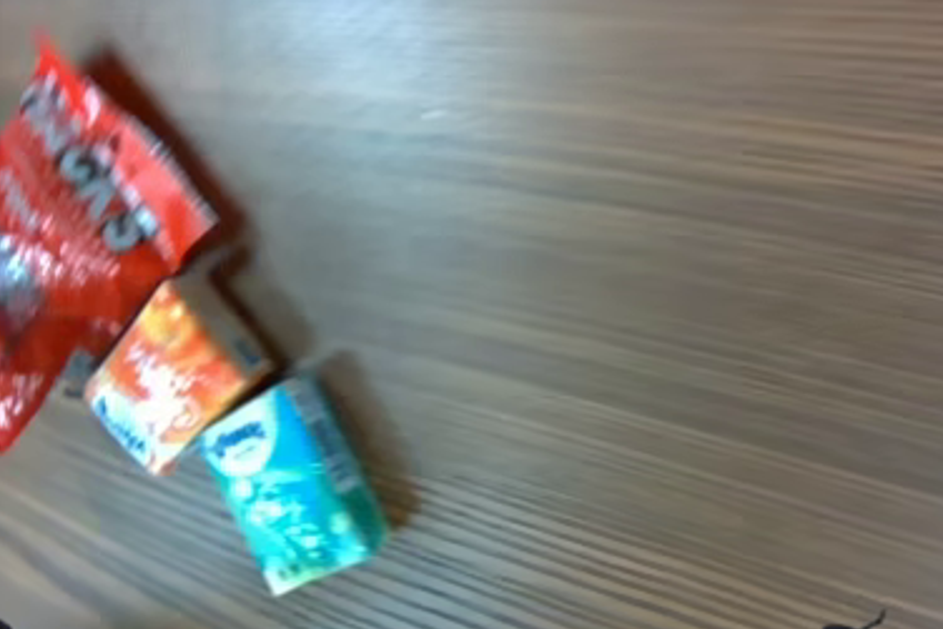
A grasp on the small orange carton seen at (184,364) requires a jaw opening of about 52 mm.
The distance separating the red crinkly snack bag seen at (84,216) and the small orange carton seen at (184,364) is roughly 73 mm.
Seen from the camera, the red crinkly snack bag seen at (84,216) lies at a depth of 324 mm.
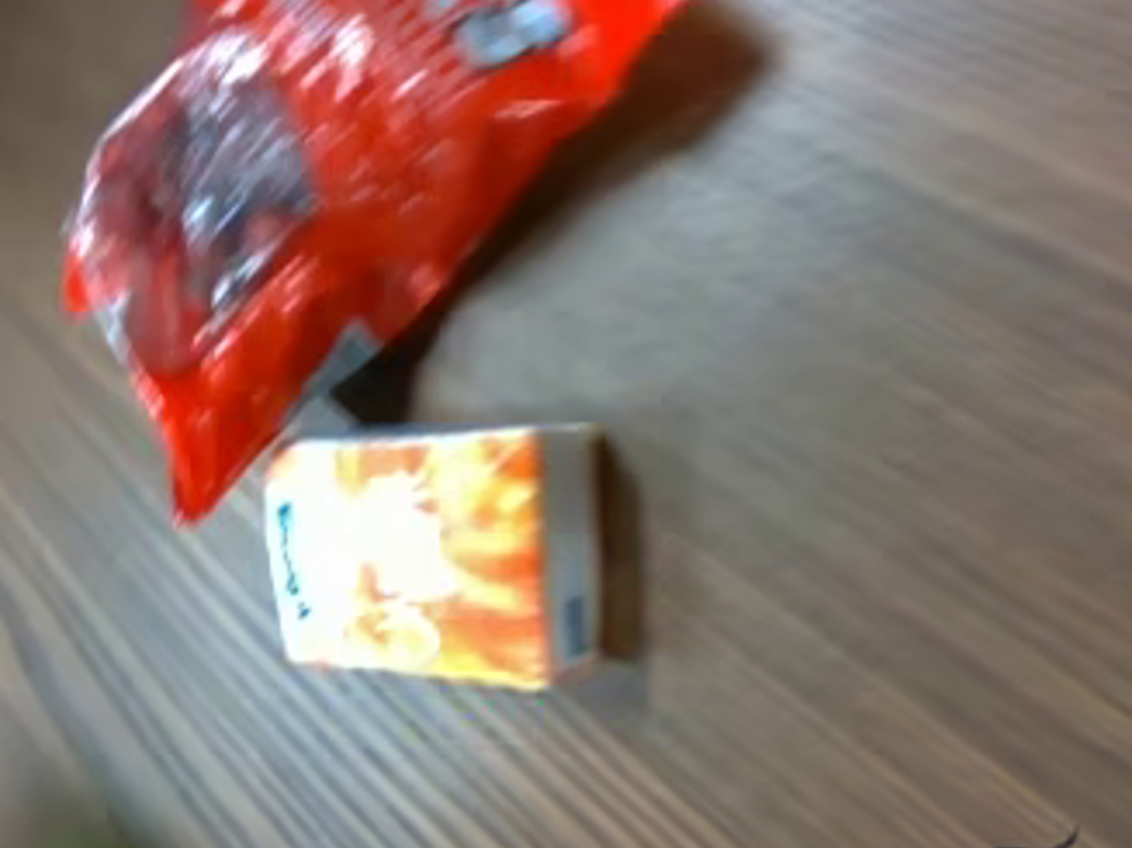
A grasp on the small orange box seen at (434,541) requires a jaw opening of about 51 mm.
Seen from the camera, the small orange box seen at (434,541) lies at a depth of 231 mm.
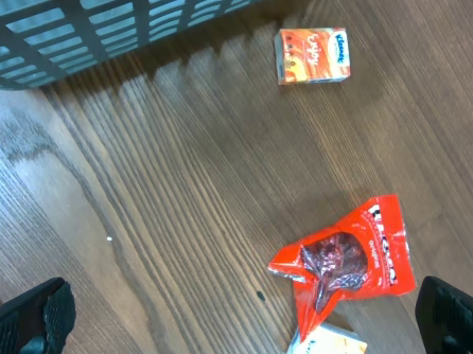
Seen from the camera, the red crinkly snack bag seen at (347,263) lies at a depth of 343 mm.
